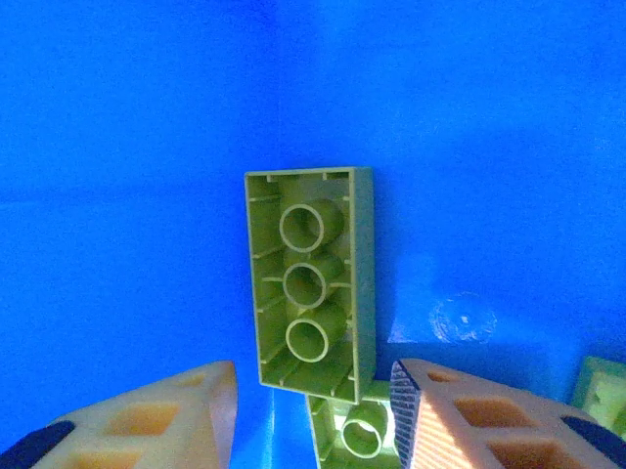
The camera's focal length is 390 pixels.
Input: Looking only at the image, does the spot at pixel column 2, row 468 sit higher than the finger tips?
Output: no
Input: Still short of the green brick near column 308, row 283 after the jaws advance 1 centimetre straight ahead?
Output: yes
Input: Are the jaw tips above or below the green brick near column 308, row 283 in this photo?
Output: below
